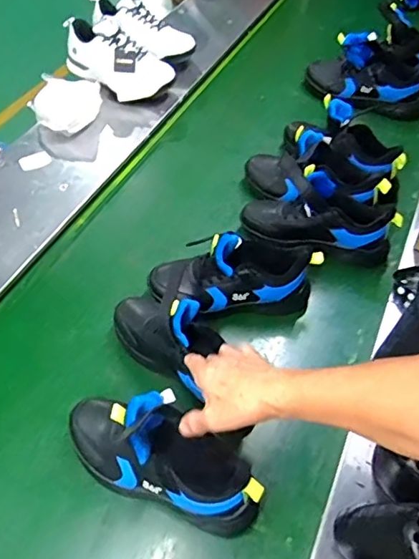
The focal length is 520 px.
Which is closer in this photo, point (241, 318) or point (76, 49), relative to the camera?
point (241, 318)

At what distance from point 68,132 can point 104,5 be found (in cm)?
44.4

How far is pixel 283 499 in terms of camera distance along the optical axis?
2.266 feet

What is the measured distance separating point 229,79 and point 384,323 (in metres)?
0.77

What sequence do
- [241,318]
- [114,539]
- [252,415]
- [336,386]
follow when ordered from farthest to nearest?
[241,318], [114,539], [252,415], [336,386]

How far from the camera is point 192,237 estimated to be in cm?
93.8

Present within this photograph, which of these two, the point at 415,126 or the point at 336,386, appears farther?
the point at 415,126

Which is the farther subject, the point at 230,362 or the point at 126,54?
the point at 126,54

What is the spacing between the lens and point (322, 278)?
91.9 centimetres

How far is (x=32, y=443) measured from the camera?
0.72 meters

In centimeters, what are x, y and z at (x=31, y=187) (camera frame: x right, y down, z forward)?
(-35.6, -18.5, 102.8)

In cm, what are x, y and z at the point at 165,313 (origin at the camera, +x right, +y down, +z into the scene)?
(-5.9, 4.5, 70.2)

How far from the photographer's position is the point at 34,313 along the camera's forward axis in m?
0.88

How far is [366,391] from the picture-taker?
1.481ft

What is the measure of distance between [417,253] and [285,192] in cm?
26.4

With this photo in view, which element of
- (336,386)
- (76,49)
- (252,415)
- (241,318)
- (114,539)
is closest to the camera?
(336,386)

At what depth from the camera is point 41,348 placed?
0.84m

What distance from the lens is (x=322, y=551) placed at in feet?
2.06

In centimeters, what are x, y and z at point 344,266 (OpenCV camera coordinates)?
(23.5, -2.4, 92.8)

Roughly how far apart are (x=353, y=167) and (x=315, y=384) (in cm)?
63.4

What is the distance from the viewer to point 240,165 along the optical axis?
3.801 feet

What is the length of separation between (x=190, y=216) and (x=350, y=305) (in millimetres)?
336

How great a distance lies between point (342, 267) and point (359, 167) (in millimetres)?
220
